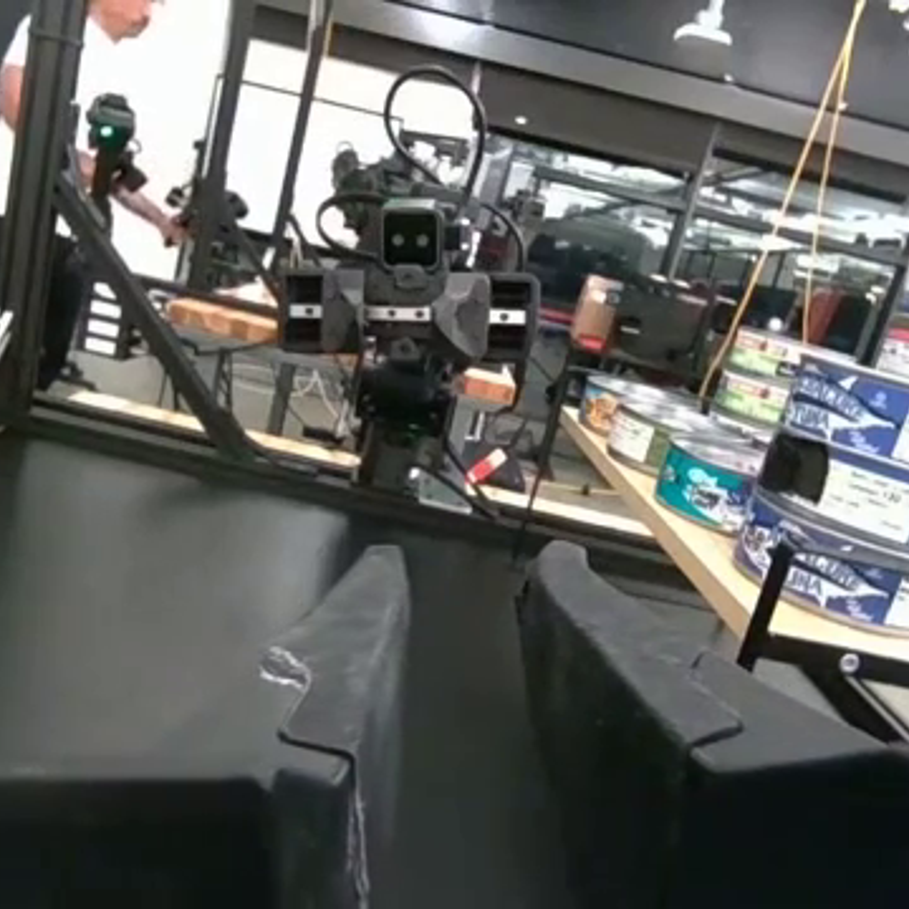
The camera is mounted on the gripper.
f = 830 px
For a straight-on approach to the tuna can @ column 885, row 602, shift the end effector 17.7cm right and 11.1cm down.
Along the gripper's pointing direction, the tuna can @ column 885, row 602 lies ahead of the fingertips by 17.9cm.
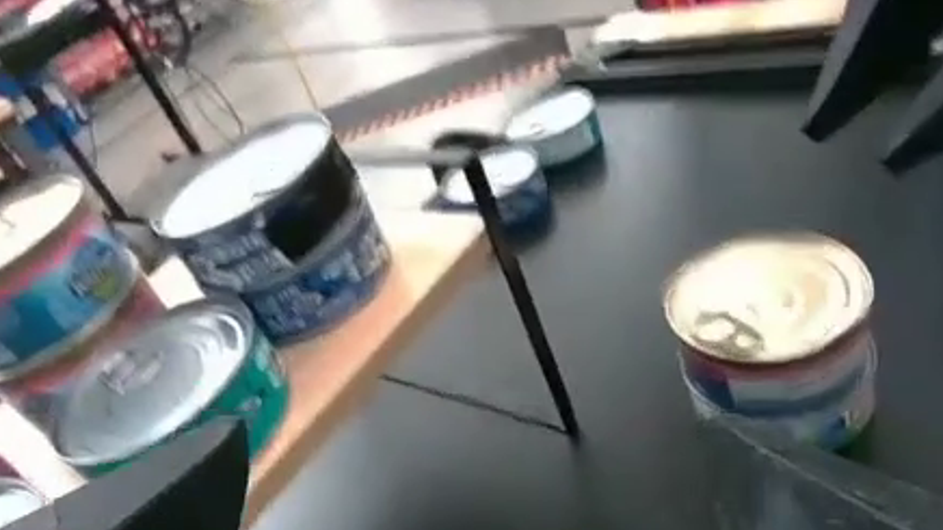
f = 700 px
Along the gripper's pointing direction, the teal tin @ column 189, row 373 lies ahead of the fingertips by 13.7cm.
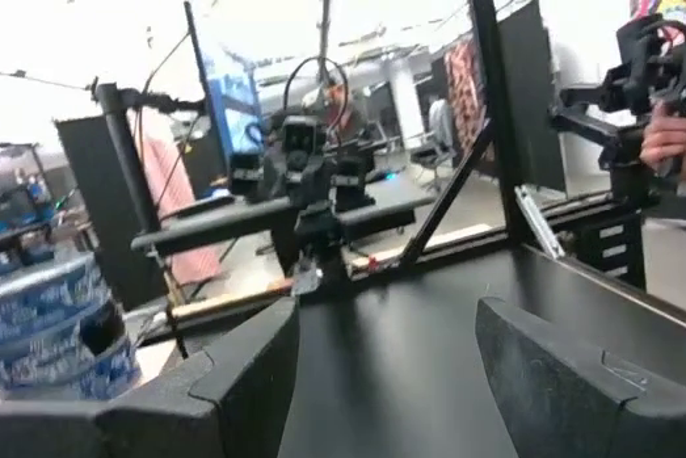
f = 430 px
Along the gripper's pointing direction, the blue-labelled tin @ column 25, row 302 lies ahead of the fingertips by 12.8cm.
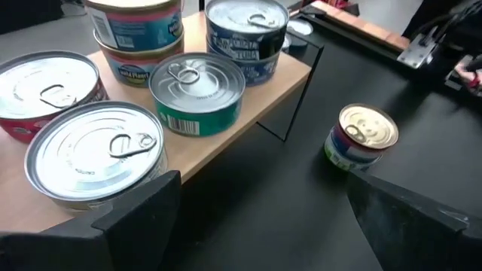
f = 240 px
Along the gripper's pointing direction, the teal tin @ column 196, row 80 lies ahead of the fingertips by 13.3cm.
